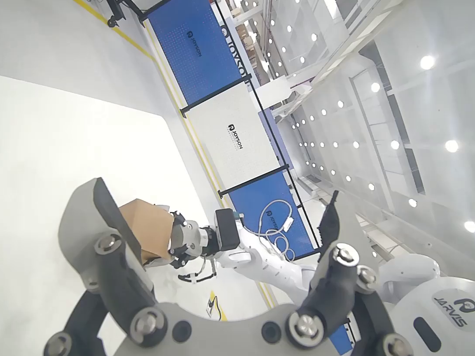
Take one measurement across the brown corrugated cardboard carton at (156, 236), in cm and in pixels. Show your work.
Physical size ≈ 10.4 cm
Edges: (140, 199), (166, 259)
Size in the image = sqrt((166 - 140)^2 + (259 - 199)^2) = 65 px
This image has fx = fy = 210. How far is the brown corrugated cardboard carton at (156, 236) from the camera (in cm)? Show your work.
Distance = focal length * physical size / size in the image = 210 * 10.4 / 65 = 33.6 cm
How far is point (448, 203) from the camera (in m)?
3.756
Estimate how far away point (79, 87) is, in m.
1.314
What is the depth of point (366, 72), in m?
4.354
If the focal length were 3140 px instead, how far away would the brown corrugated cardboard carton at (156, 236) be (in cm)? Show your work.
Distance = focal length * physical size / size in the image = 3140 * 10.4 / 65 = 502.4 cm
